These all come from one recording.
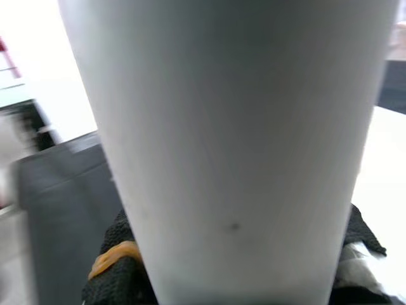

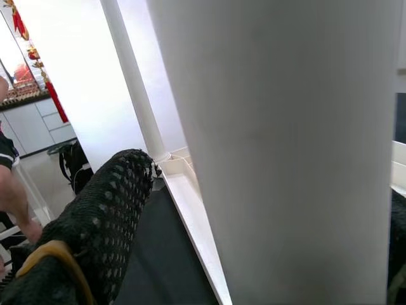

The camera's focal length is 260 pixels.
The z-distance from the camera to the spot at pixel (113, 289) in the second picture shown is 6 cm.
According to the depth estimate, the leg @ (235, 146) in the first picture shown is 4 cm from the camera.
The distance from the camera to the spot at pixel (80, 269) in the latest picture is 6 cm.
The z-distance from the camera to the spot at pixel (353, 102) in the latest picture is 5 cm.
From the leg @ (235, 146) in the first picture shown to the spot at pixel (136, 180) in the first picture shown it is 2 cm.
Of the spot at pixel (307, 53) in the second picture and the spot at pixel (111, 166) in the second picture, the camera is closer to the spot at pixel (307, 53) in the second picture.
